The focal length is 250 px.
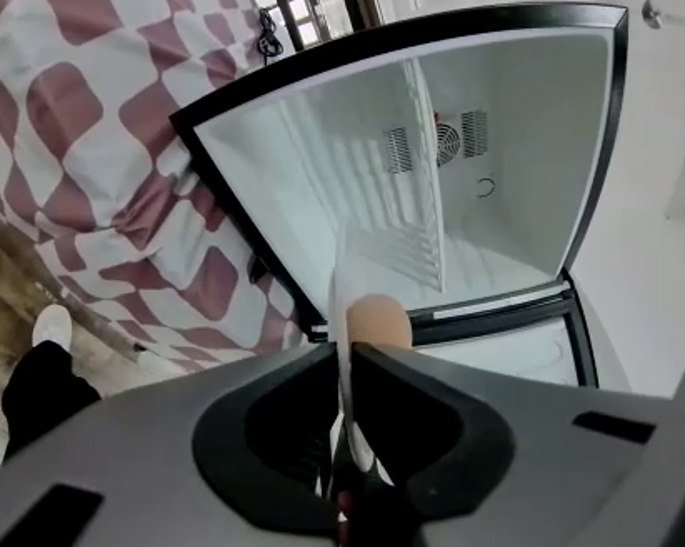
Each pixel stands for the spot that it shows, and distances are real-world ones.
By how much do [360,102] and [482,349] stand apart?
17.00 inches

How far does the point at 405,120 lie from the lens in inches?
14.24

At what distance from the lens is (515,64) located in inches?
9.03

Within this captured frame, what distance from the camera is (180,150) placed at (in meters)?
0.22

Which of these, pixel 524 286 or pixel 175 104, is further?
pixel 524 286

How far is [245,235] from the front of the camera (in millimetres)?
321

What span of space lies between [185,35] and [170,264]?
0.30 m

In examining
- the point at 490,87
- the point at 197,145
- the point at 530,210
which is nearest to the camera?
the point at 197,145

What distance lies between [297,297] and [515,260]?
38.5cm

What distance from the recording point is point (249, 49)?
1.157 ft

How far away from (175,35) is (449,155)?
468 mm

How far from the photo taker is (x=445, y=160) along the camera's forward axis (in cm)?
40.7

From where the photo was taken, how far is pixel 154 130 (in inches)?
7.60

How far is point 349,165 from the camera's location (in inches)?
17.16

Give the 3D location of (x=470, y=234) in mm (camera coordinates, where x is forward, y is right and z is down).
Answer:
(456, 252, -71)

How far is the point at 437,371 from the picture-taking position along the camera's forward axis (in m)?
0.08

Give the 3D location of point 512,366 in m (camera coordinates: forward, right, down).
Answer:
(0.336, 0.252, 0.148)

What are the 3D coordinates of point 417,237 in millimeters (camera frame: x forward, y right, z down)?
(502, 155, -71)

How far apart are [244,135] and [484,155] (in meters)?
0.41

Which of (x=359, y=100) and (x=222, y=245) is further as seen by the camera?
(x=359, y=100)

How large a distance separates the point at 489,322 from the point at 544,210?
0.20 m

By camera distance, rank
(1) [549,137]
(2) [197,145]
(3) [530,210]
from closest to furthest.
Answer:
(2) [197,145]
(1) [549,137]
(3) [530,210]

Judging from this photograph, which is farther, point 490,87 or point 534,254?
point 534,254
